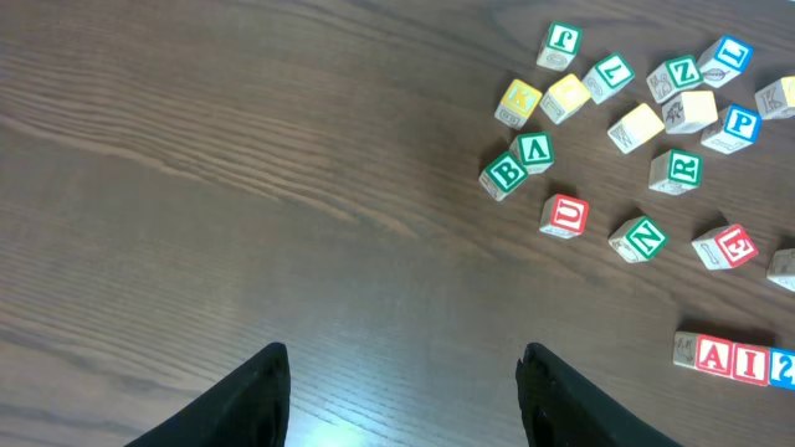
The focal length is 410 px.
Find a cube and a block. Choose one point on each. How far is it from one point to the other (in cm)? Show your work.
Cube: at (724, 60), depth ≈ 38.2 cm
Block: at (639, 126), depth ≈ 37.1 cm
Gap across the image ≈ 11.1 cm
Depth gap = 38.2 - 37.1 = 1.1 cm
Distance = √(gap across the image² + depth gap²) = √(11.1² + 1.1²) = 11.2 cm
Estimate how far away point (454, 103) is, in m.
0.409
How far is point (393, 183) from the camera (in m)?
0.395
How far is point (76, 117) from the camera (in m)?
0.410
